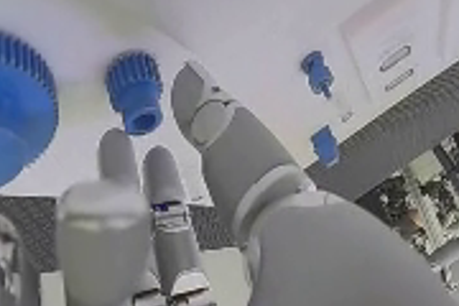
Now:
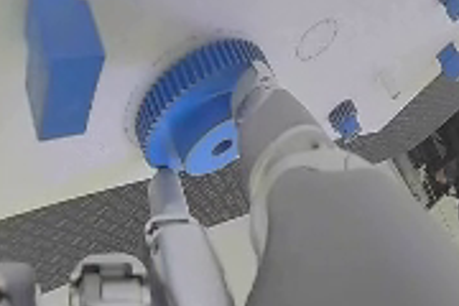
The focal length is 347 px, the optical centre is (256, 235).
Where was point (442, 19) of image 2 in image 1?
[304, 89]
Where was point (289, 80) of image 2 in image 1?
[98, 118]
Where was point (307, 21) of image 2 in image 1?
[107, 46]
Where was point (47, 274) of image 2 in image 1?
out of view
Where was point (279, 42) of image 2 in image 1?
[73, 64]
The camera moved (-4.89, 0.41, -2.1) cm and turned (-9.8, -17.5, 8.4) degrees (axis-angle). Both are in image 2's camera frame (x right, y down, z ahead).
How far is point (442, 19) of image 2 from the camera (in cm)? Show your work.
Same point in image 1: (304, 89)
Lens distortion: too large to triangulate
Estimated depth ≈ 20.5 cm
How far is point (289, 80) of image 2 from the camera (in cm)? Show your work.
Same point in image 1: (98, 118)
Lens distortion: too large to triangulate
Estimated depth ≈ 16.8 cm
